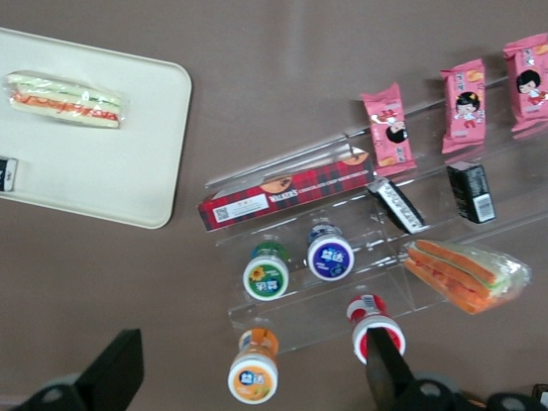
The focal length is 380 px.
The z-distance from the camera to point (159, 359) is 0.683 meters.
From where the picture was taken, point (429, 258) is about 0.439 meters away.
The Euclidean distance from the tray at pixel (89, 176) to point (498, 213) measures 0.669 meters.
